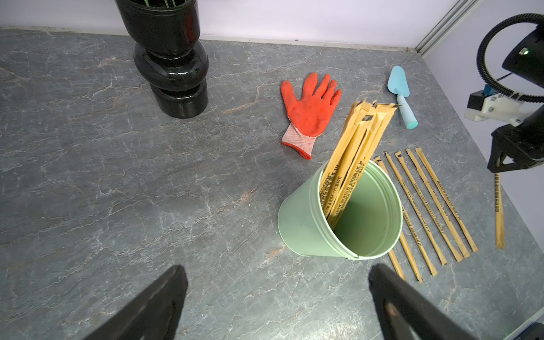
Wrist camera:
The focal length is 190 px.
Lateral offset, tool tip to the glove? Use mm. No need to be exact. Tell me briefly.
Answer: Close to 81 mm to the right.
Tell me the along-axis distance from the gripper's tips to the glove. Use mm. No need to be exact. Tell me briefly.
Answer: About 370 mm, forward only.
